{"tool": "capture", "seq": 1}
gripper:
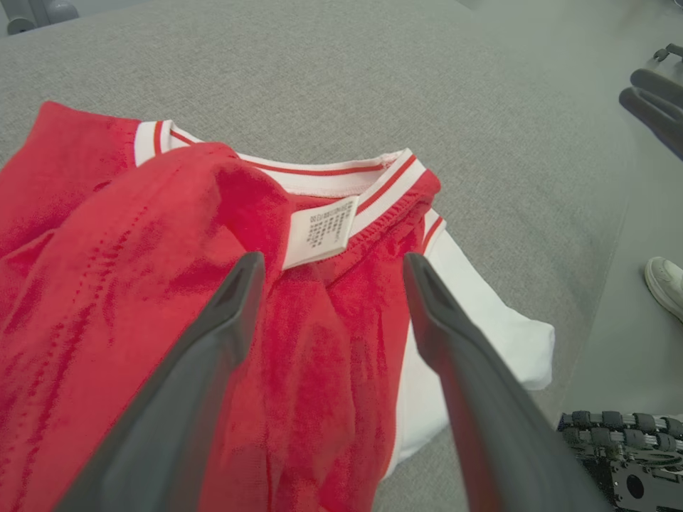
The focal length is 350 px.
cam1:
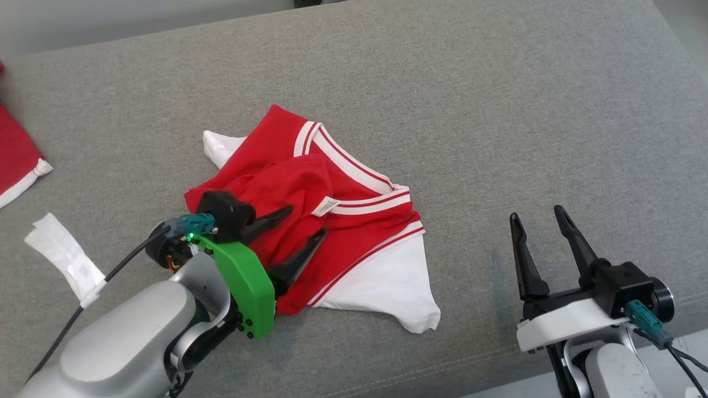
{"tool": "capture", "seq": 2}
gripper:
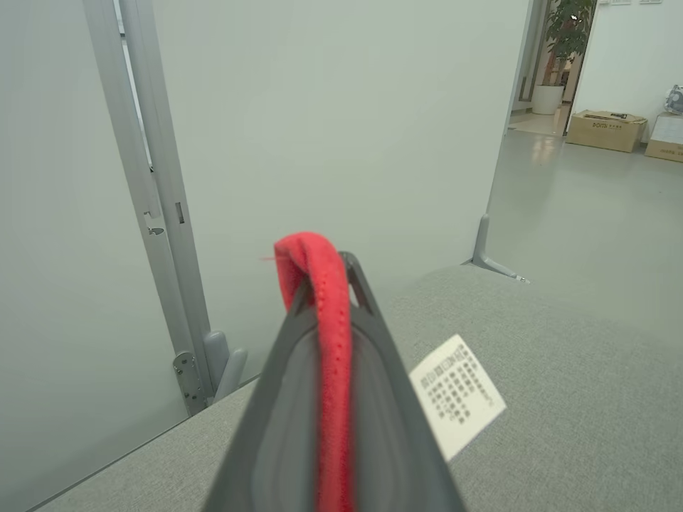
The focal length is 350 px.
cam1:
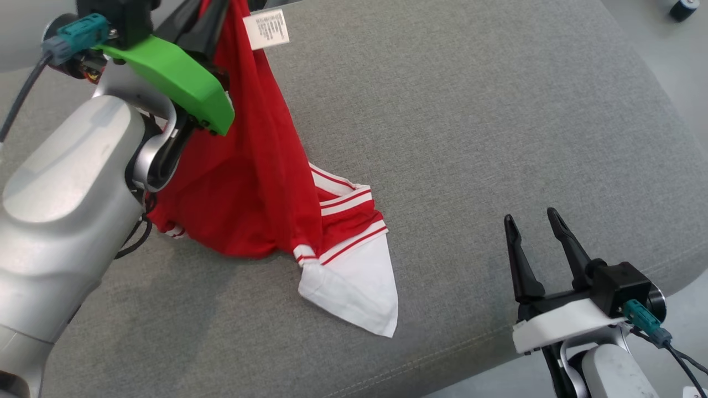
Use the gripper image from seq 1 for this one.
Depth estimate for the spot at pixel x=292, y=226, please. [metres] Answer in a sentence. The depth of the spot at pixel x=292, y=226 is 0.153 meters.
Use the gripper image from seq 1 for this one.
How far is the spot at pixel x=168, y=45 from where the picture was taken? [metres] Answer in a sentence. The camera depth at the spot at pixel x=168, y=45 is 0.227 meters.
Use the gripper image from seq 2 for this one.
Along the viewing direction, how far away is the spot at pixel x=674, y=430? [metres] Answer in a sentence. Judging by eye, the spot at pixel x=674, y=430 is 0.325 meters from the camera.
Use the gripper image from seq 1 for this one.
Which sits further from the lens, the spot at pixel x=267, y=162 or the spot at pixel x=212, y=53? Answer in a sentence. Between the spot at pixel x=212, y=53 and the spot at pixel x=267, y=162, the object deeper in the scene is the spot at pixel x=212, y=53.
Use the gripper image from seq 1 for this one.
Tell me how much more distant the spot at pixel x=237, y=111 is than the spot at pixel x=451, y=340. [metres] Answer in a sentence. The distance from the camera to the spot at pixel x=237, y=111 exceeds that to the spot at pixel x=451, y=340 by 0.139 meters.
